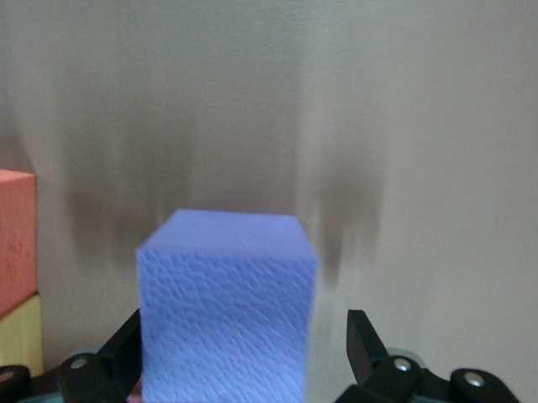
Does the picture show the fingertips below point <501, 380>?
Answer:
no
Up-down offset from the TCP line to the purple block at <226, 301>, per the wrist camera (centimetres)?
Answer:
3.4 centimetres up
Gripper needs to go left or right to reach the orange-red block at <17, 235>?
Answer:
left
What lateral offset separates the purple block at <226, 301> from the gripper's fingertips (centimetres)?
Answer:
0.5 centimetres left
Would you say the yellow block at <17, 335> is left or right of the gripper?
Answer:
left
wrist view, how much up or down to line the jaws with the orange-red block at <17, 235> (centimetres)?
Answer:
4.9 centimetres up
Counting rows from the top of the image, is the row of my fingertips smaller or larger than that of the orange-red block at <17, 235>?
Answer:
larger
